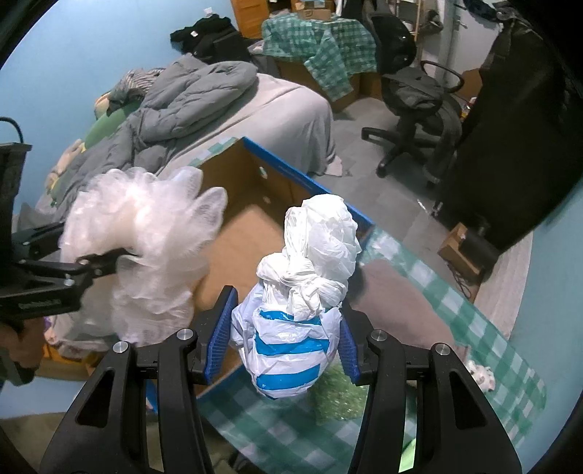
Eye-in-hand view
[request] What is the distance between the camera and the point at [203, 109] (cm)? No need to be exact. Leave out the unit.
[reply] 80
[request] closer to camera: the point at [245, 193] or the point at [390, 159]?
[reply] point at [245, 193]
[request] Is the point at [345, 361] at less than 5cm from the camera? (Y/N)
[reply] N
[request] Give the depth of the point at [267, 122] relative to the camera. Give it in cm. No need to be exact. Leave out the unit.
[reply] 88
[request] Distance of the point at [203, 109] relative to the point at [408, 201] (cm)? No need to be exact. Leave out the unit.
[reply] 115
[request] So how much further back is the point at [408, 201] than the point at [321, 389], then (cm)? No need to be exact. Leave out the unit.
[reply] 90
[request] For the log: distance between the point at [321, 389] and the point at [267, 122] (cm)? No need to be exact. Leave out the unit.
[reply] 95
